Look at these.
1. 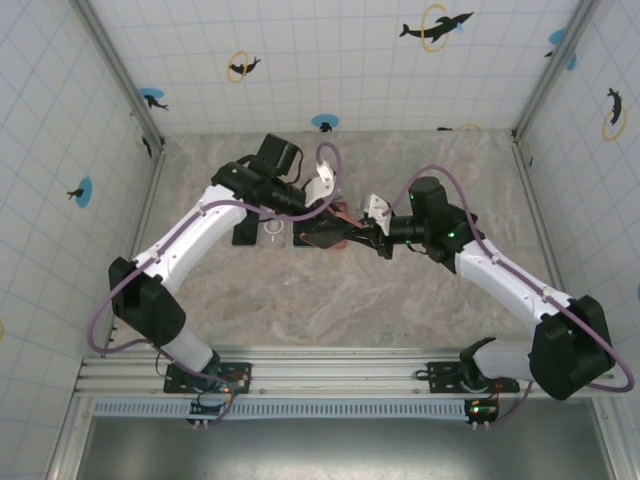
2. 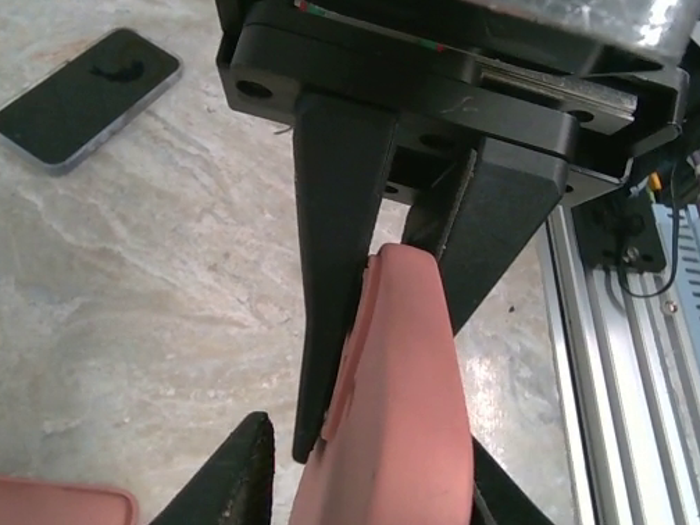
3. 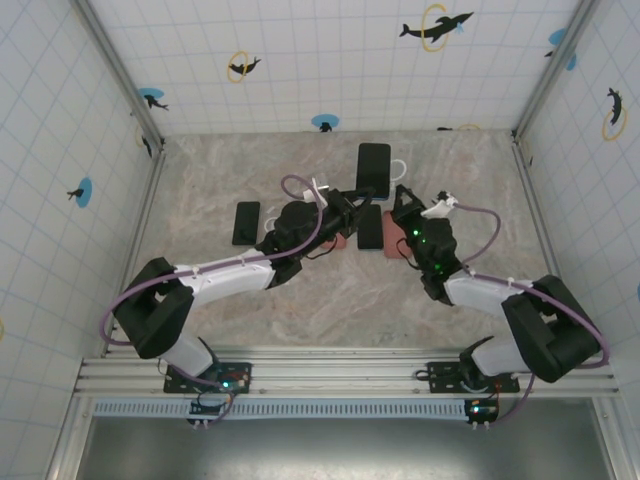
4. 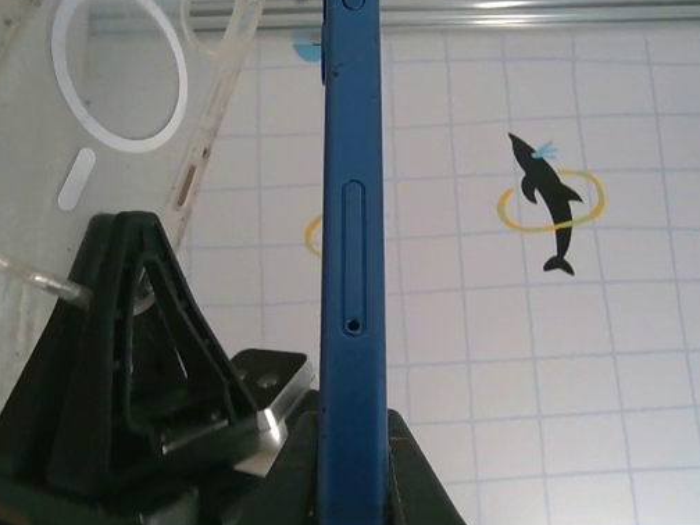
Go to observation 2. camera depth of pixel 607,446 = 0.37 metres
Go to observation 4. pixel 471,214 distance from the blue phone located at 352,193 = 0.62 metres
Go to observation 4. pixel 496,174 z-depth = 0.68 metres
